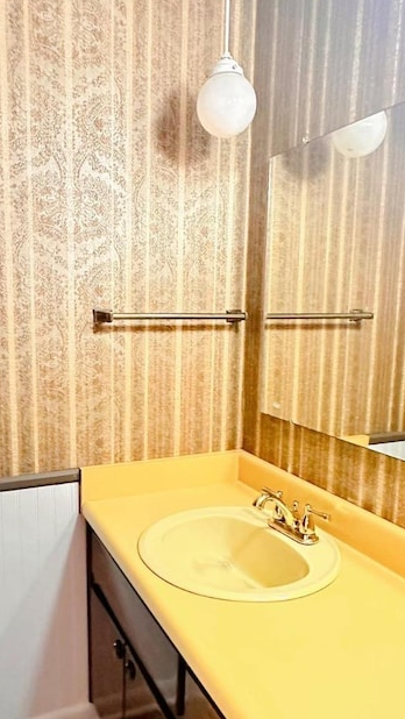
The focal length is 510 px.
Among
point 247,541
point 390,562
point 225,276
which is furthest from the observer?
point 225,276

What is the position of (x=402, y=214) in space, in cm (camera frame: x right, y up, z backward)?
(41, 30, -113)

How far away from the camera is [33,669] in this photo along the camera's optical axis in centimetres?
144

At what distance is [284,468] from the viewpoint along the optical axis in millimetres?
1471

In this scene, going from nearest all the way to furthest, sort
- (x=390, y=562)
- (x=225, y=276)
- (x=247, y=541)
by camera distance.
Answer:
(x=390, y=562) → (x=247, y=541) → (x=225, y=276)

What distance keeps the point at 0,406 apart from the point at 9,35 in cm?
92

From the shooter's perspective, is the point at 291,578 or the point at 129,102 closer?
the point at 291,578

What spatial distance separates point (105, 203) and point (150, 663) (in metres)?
1.13

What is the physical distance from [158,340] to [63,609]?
0.86 m

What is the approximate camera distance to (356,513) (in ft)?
3.92

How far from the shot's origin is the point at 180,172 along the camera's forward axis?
4.86 feet

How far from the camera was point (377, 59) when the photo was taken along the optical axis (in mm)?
1167

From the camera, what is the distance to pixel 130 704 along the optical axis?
1.16 metres

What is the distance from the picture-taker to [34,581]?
1411 millimetres

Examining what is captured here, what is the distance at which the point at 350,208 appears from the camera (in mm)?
1266

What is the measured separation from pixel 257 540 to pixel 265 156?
1.07 metres

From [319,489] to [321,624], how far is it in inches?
18.0

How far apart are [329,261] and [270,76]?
0.59 m

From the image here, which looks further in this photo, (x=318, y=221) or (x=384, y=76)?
(x=318, y=221)

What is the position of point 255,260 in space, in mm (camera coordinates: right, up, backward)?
(152, 295, -1575)

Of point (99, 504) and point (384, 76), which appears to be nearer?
point (384, 76)

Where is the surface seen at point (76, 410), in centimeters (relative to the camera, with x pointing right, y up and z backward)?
(-36, -15, -141)

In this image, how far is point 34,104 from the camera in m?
1.29
